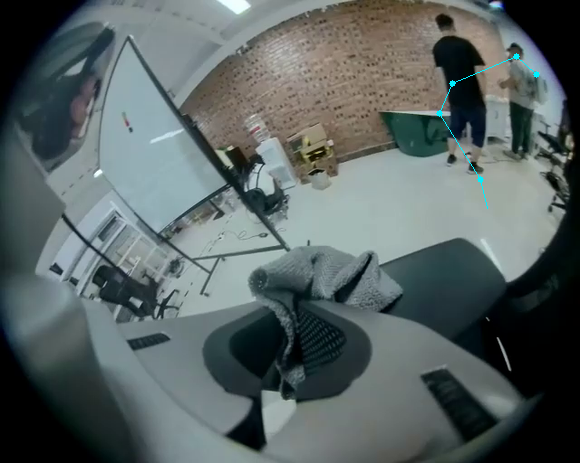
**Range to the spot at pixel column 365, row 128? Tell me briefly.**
It's roughly 1.67 metres from the lens.

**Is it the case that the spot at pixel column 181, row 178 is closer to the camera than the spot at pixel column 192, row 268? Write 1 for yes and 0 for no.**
1

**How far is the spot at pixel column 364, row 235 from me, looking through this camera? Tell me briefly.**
1.05 metres, roughly.

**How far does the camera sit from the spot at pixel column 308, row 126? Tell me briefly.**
The camera is 1.85 metres from the spot at pixel column 308, row 126.

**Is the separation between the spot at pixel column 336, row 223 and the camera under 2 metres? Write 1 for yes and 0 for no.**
1

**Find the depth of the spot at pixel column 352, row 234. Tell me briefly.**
It's roughly 1.12 metres from the lens.

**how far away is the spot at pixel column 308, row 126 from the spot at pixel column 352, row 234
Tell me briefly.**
About 1.85 metres, straight-line.

